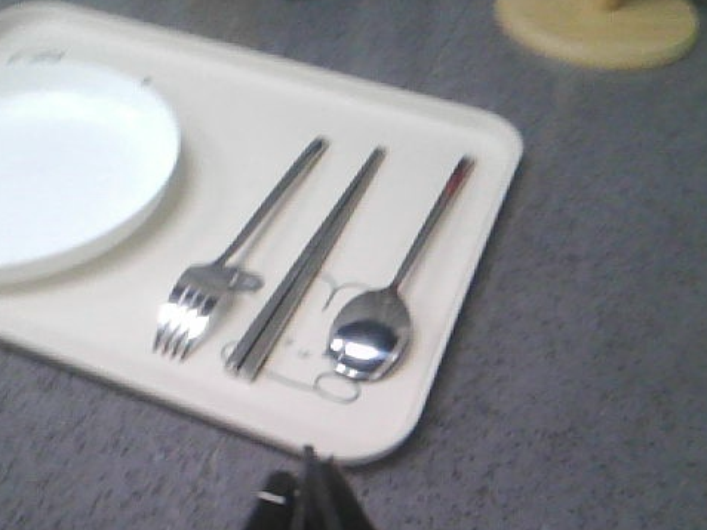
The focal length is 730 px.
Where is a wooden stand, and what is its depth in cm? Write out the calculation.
Position in the image: (599, 27)
Edges: (503, 28), (697, 28)
Size in the image = 697 - 503 = 194 px
True size ≈ 14.1 cm
Depth = focal length · true size / size in the image = 730 · 14.1 / 194 = 53.1 cm
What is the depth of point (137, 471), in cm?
29.9
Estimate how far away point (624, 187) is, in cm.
43.2
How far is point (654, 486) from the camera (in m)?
0.299
